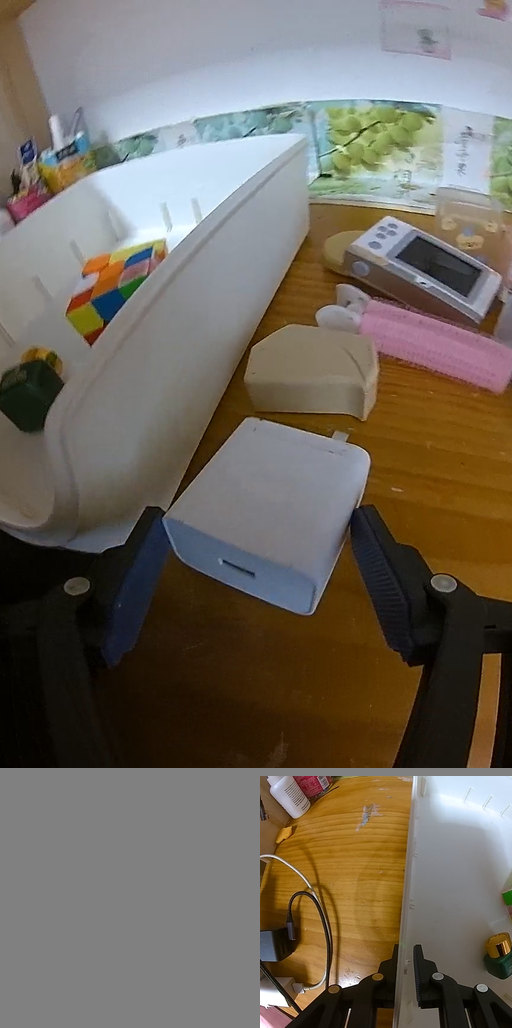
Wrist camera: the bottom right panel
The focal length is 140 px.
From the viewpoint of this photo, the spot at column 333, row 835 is 35.6 centimetres away.
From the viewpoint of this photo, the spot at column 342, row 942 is 31.8 centimetres away.
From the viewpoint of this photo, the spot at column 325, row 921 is 29.5 centimetres away.
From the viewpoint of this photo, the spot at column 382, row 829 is 34.3 centimetres away.
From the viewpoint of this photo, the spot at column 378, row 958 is 30.7 centimetres away.
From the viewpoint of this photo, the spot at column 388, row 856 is 33.2 centimetres away.
